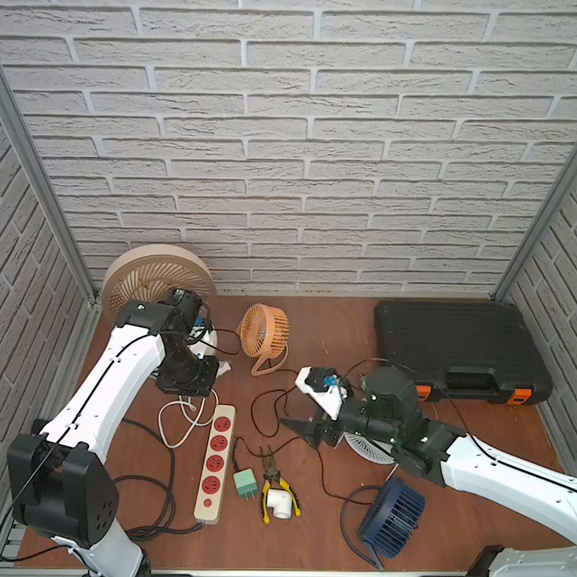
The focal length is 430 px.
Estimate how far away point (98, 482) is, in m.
0.452
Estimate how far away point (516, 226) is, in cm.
108.5
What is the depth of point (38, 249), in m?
1.002
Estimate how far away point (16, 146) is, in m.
0.897
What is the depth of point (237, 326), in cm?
110.3
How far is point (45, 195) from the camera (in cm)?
98.6
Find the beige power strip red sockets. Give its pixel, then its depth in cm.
(208, 503), 83.3 cm
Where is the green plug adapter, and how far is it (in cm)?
(244, 480), 87.0 cm
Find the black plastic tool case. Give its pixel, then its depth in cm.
(474, 350), 100.2 cm
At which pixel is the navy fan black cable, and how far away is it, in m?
(362, 487), 0.879 m
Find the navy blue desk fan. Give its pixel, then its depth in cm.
(391, 520), 71.8 cm
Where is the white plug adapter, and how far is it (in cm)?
(280, 500), 83.5 cm
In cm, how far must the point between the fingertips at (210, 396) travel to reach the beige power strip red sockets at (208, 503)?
20.9
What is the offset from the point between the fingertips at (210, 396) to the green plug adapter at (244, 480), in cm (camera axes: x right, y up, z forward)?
6.2, -17.8, 5.0
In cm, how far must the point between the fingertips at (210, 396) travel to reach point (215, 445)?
14.6
